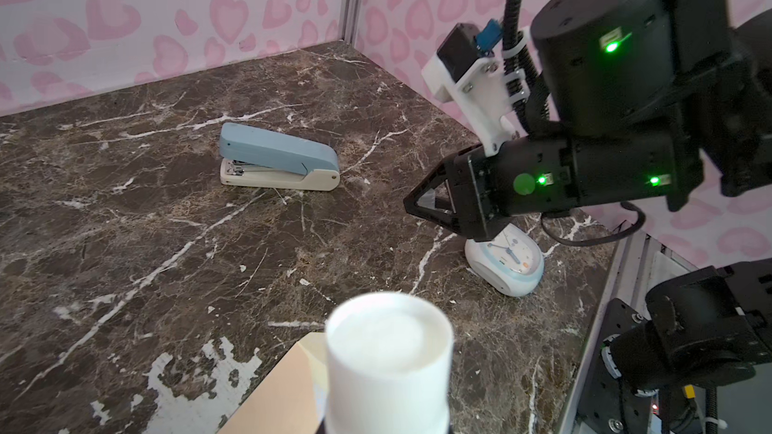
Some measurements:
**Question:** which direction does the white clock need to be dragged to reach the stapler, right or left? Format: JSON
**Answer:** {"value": "left"}

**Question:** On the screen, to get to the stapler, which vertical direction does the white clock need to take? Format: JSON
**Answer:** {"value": "up"}

